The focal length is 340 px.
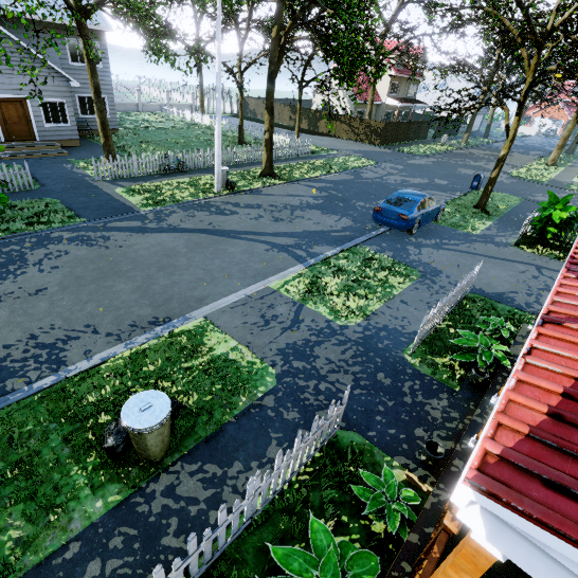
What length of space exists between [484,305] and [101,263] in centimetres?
1115

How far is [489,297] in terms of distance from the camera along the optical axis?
10.3 meters

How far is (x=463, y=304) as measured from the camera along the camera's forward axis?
992 centimetres

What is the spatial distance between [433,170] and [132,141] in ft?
73.1

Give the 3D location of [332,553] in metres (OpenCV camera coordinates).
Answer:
(0.47, 2.84, 3.69)

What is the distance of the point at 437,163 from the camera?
96.6 feet

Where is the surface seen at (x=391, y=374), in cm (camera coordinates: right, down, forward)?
(212, 178, 718)

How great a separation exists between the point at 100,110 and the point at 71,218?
7335mm

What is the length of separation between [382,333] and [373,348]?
672mm

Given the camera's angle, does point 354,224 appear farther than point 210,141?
No

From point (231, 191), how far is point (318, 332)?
11068mm

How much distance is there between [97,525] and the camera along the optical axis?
425 centimetres

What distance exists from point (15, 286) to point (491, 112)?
58.5m

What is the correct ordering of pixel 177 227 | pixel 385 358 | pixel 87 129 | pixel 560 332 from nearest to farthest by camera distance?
pixel 560 332 → pixel 385 358 → pixel 177 227 → pixel 87 129

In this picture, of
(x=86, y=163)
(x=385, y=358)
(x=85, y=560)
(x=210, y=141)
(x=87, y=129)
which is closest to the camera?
(x=85, y=560)

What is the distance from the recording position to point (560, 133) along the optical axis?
68655 mm

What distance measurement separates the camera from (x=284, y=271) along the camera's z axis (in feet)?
34.9

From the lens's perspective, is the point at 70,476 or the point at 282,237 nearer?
the point at 70,476

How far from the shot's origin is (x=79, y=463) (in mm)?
4893

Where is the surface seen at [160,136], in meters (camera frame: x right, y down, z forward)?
(-9.89, -11.73, 25.49)

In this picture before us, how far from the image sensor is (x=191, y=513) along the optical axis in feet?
14.8

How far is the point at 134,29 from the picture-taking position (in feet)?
44.2

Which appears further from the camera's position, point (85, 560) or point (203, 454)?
point (203, 454)
